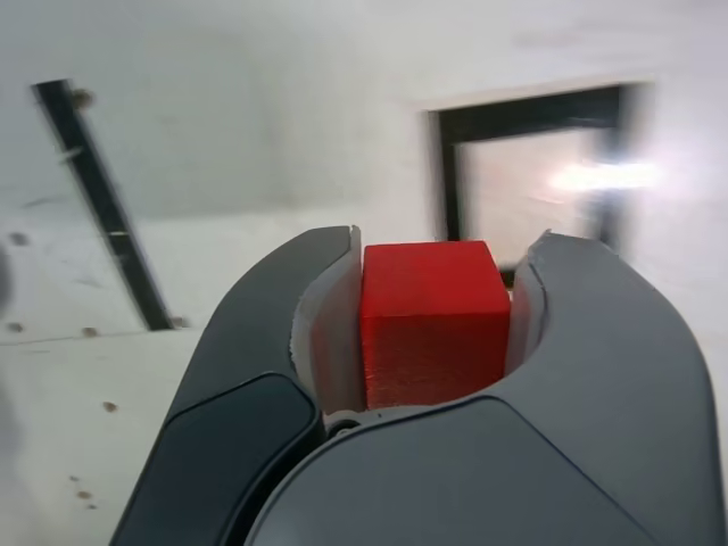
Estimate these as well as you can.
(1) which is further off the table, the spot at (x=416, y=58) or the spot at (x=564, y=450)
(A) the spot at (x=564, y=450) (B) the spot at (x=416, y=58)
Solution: (A)
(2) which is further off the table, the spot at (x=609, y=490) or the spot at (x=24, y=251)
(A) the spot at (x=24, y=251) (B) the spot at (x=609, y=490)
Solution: (B)
